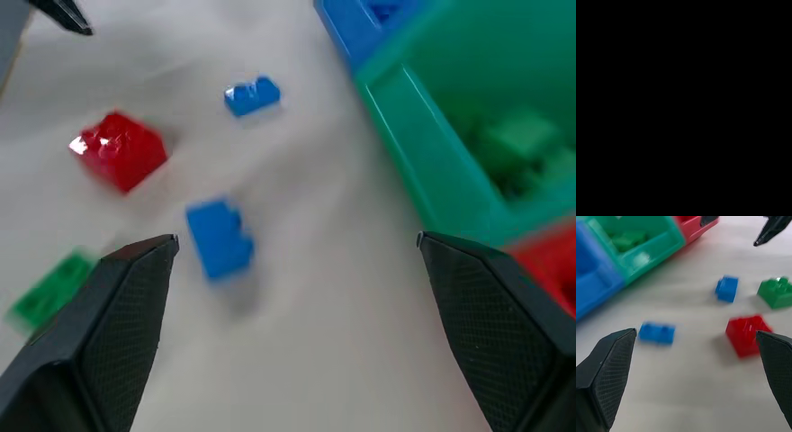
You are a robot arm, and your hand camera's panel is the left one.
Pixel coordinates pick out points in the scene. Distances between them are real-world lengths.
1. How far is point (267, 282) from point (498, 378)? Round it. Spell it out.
ten centimetres
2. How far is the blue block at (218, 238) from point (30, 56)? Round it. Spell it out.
twenty centimetres
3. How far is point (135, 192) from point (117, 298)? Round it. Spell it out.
thirteen centimetres
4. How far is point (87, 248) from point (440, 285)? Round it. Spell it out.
fifteen centimetres
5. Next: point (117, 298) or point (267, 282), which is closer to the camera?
point (117, 298)
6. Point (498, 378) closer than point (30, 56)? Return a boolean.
true
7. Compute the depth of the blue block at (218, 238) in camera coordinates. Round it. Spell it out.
fifteen centimetres
